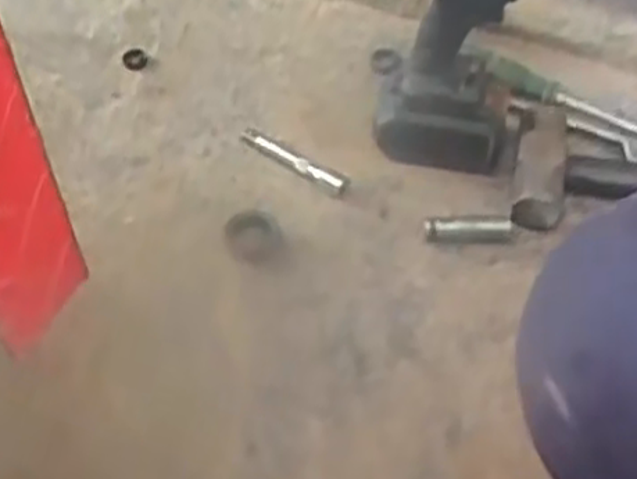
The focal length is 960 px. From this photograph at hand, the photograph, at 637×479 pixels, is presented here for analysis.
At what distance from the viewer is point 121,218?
91.1 cm

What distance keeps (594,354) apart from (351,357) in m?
0.512

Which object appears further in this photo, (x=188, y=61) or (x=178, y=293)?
(x=188, y=61)

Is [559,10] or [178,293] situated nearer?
[178,293]

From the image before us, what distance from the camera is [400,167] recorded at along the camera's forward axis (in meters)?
0.944

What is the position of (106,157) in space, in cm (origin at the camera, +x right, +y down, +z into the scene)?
(-21.8, -8.4, 98.2)

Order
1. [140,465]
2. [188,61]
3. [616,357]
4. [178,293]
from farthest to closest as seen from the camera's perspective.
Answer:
[188,61] → [178,293] → [140,465] → [616,357]

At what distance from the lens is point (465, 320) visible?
0.846m

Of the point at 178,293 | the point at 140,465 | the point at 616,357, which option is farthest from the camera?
the point at 178,293

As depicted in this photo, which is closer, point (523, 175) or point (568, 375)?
point (568, 375)

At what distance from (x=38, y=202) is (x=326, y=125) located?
0.668 m

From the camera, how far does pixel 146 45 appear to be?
3.588 ft

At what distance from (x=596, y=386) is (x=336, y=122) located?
70.4cm

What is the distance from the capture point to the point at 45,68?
103.4 centimetres

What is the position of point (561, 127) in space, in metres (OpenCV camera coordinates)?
(0.246, -0.114, 0.986)

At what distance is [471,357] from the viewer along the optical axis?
0.830 metres

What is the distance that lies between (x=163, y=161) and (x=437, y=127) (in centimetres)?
27.9

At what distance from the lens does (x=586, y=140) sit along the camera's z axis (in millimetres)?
968

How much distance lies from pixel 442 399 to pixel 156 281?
0.908 feet

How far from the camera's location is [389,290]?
87.9cm

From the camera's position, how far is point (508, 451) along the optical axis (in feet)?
2.559

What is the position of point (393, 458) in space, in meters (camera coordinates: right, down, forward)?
(0.060, 0.176, 0.781)

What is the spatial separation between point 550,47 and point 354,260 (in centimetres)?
36.8
